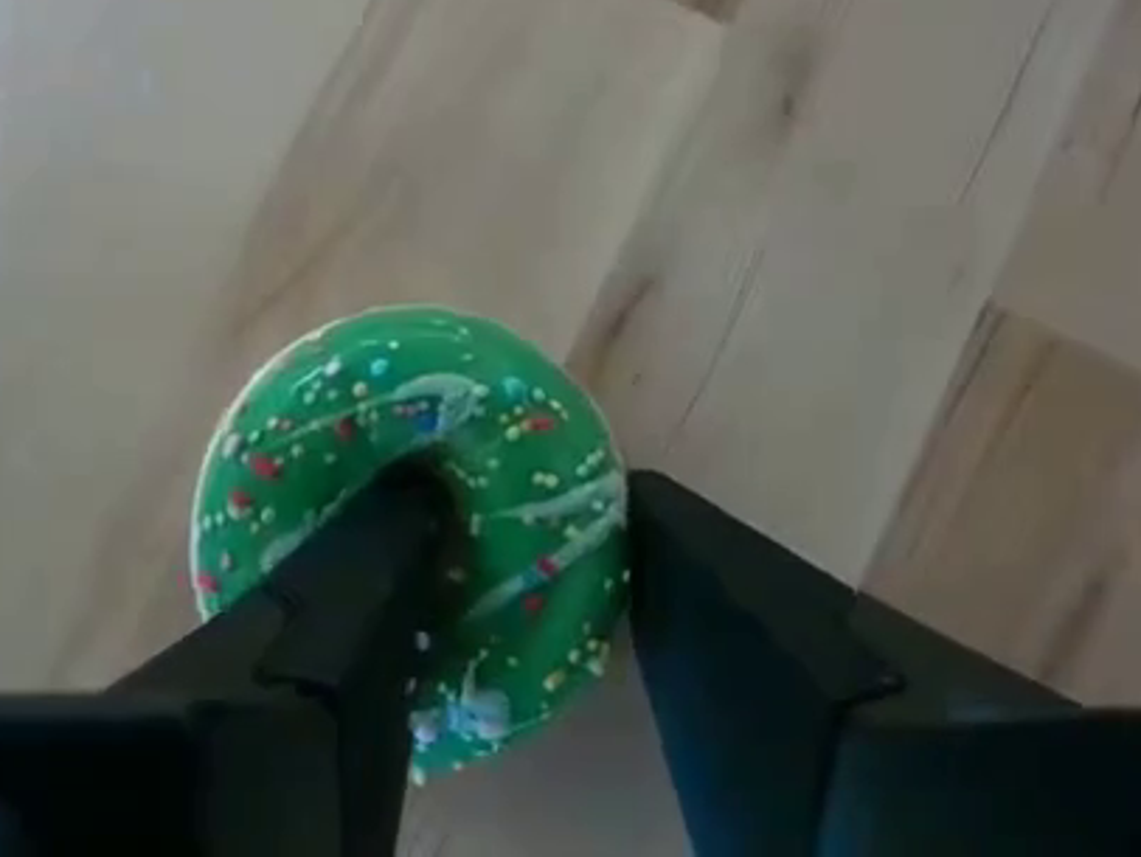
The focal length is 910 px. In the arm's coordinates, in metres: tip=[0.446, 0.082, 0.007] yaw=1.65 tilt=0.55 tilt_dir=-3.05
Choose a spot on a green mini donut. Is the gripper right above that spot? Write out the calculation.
Green mini donut: at (515, 470)
Where the gripper would land: (543, 519)
Error right in the image ≈ -0.004 m
Error up in the image ≈ 0.003 m
Image right, in the arm's axes = (cos(yaw), sin(yaw)) = (cos(1.65), sin(1.65)) = (-0.079, 0.997)
Image up, in the arm's axes = (-sin(yaw), cos(yaw)) = (-0.997, -0.079)
Move = error right × image right + error up × image up = -0.004 × (-0.079, 0.997) + 0.003 × (-0.997, -0.079) = (-0.003, -0.004) m
New position = tip + move = (0.446, 0.082) + (-0.003, -0.004) = (0.443, 0.078) m
Distance to move = √((-0.003)² + (-0.004)²) = 0.005 m
Lined up (within 0.02 m)? 0.005 < 0.02, so yes
